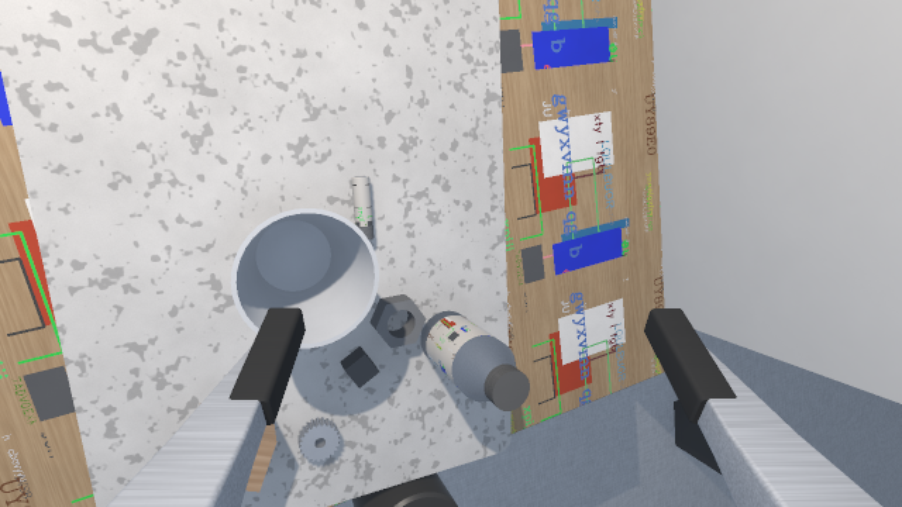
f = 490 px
**Question:** How much farther forward along the tool axis is the gear than the fingertips?
a. 53.4 centimeters b. 29.2 centimeters c. 16.0 centimeters
**Answer:** c

**Question:** Is the nut right of the gripper or left of it?
a. right b. left
**Answer:** b

**Question:** Compared with the jaws, is the battery on the left or the right?
a. left b. right
**Answer:** a

**Question:** From the fingertips, how far forward (along the gripper axis) is the nut?
a. 22.1 centimeters b. 32.2 centimeters c. 46.8 centimeters d. 15.2 centimeters
**Answer:** a

